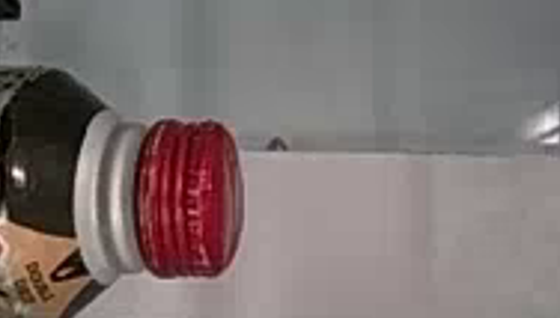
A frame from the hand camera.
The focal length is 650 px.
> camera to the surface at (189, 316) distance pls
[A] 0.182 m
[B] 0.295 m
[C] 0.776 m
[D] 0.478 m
B
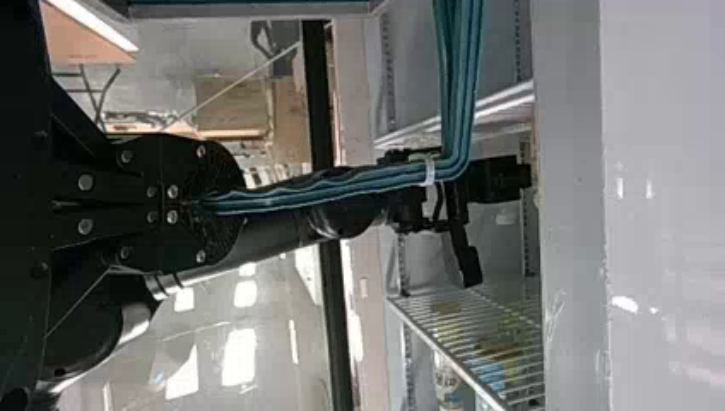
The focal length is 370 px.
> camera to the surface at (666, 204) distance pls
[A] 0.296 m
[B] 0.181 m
B
